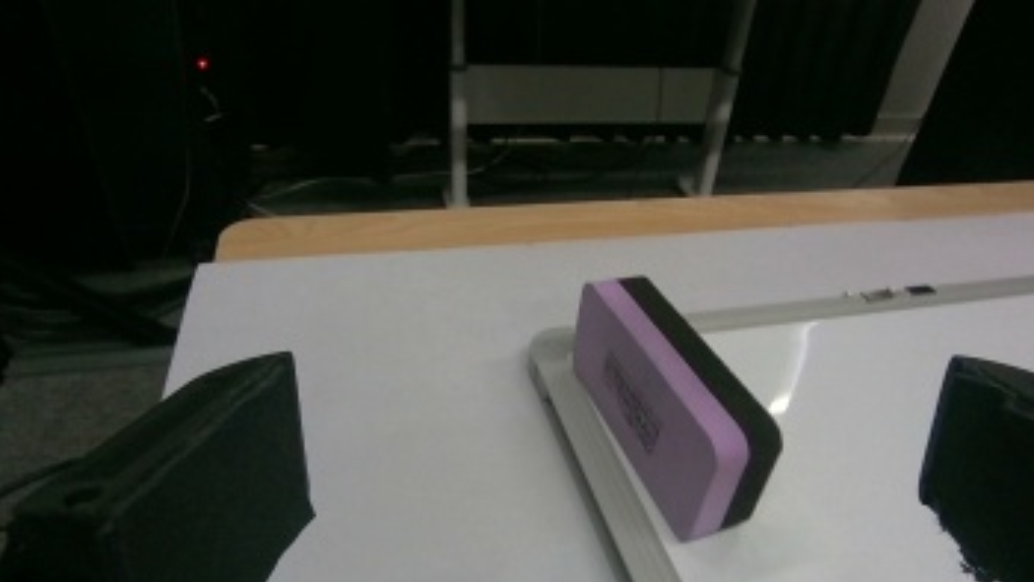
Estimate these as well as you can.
Question: Whats the length of the purple whiteboard eraser
(in inches)
Answer: I make the purple whiteboard eraser about 4.3 in.

Question: Can you tell how far the purple whiteboard eraser is from the camera in inches?
Answer: Approximately 8.5 in.

